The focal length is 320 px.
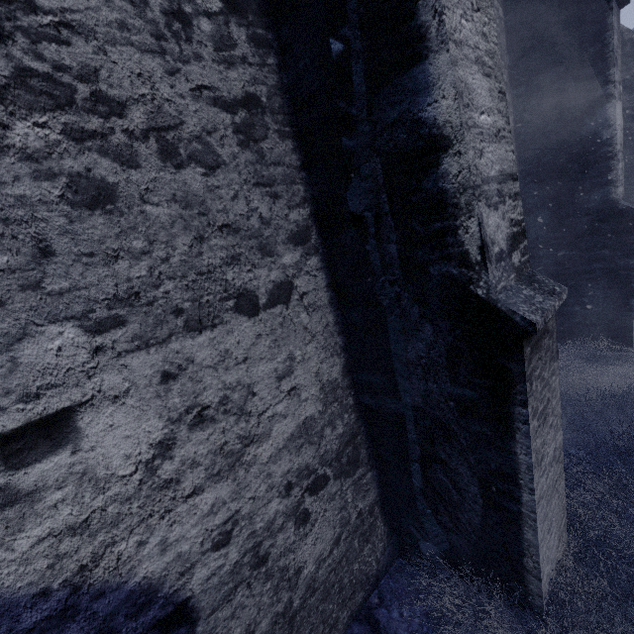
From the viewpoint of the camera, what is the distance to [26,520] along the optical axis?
4.07 ft

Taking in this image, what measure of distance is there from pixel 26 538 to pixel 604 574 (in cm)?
320

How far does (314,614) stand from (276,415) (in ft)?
4.92

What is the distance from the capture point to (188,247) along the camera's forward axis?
1.63 metres

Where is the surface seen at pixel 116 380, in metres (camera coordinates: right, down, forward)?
(-0.91, 0.29, 1.43)

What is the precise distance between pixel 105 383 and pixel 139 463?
1.36 feet

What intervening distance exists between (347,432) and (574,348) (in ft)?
14.9

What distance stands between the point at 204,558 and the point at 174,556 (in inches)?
6.9

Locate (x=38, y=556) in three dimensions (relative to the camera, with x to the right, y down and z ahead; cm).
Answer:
(-111, 95, 126)

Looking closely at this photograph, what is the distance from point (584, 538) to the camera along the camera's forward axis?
2344 millimetres

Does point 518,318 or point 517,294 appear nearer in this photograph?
point 518,318

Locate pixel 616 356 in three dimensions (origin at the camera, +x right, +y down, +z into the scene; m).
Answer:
(4.29, 0.56, 4.54)

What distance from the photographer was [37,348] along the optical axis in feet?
4.12

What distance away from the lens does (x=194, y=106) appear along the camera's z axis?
1.65 meters

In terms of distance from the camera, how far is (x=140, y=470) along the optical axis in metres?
1.50

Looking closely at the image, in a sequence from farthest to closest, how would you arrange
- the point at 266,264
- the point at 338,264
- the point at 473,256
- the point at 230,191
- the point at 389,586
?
the point at 389,586, the point at 338,264, the point at 266,264, the point at 230,191, the point at 473,256

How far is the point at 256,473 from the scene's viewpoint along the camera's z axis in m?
1.91

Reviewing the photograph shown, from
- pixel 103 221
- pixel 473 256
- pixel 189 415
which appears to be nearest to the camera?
pixel 103 221

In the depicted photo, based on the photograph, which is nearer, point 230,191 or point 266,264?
point 230,191

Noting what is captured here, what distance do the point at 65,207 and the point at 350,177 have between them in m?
1.43

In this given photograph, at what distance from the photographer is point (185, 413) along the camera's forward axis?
163cm

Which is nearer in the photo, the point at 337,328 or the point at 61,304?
the point at 61,304

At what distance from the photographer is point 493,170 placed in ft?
5.23
